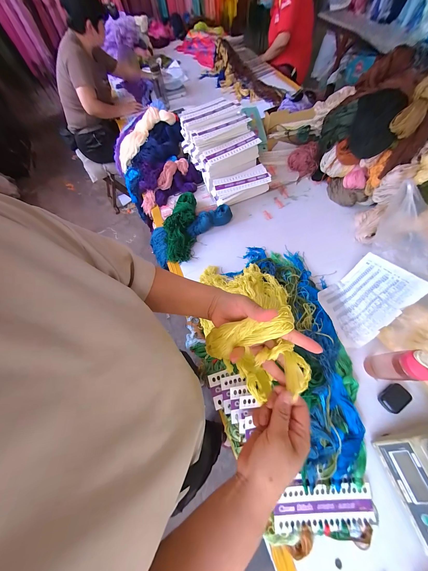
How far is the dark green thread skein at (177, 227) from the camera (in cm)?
84.8
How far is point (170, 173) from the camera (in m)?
0.932
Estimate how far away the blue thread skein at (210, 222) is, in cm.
86.1
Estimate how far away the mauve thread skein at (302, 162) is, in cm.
95.2
